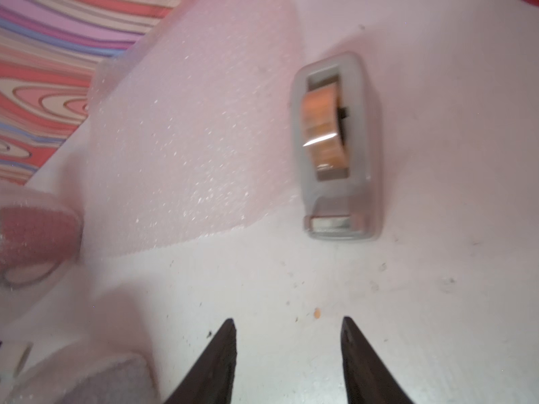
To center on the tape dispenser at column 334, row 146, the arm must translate right.
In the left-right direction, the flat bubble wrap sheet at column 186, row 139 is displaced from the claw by 13 centimeters left.
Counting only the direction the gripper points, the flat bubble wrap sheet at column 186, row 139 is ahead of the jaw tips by 22 centimeters.
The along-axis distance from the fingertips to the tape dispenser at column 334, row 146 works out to 8 centimeters.
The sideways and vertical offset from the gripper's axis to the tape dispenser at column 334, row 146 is 3 centimeters right and 5 centimeters up.
